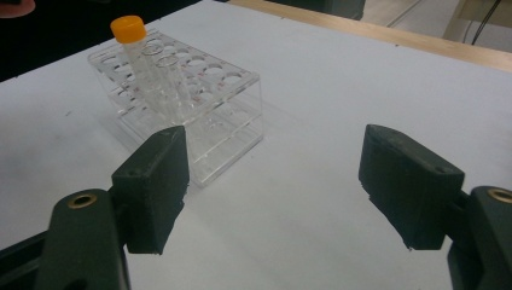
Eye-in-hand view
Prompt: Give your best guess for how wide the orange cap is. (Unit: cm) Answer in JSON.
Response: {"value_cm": 2.0}

